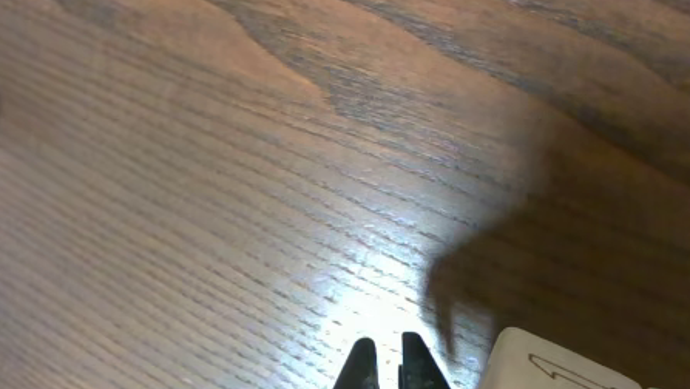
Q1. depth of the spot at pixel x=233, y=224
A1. About 12.9 cm.

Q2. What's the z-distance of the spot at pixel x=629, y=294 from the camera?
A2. About 9.7 cm.

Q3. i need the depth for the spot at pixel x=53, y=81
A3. About 14.6 cm.

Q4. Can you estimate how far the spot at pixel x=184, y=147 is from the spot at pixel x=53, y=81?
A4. About 4.7 cm.

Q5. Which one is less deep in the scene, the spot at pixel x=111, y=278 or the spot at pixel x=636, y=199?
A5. The spot at pixel x=636, y=199.

